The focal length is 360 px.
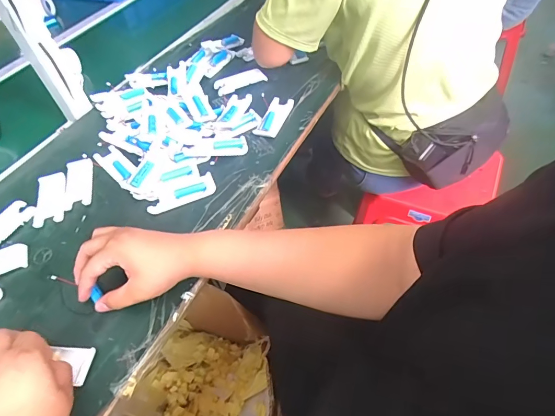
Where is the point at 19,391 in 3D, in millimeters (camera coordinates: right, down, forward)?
(-222, 158, 309)

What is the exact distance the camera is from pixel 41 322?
43.9cm

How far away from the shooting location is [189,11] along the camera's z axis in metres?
1.323

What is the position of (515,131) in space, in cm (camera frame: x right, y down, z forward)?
(106.4, -34.0, 160.8)

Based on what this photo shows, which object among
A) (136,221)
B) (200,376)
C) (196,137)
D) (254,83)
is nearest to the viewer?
(136,221)

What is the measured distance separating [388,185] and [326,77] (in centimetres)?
30.1

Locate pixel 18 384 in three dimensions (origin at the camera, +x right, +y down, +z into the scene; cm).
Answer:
(-22.5, 15.4, 31.2)

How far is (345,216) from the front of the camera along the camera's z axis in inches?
58.72

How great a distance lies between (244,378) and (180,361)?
0.180m

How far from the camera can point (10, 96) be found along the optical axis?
2.322ft

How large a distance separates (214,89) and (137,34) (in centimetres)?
64.2

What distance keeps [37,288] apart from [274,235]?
12.71 inches

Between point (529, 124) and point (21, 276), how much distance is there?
6.297 feet

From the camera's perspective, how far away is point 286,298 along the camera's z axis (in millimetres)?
457

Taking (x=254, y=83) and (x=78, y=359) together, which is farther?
(x=254, y=83)

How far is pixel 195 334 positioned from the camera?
0.899 m

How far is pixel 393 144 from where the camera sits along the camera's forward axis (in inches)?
28.96

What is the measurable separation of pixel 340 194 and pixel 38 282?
1.184 m

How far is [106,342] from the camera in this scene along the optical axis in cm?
42.1

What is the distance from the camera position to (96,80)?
1218 millimetres

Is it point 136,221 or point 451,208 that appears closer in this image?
point 136,221

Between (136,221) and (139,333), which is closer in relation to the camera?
(139,333)

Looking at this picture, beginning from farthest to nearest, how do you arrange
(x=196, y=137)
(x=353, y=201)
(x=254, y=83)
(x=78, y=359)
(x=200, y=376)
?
(x=353, y=201) > (x=200, y=376) > (x=254, y=83) > (x=196, y=137) > (x=78, y=359)
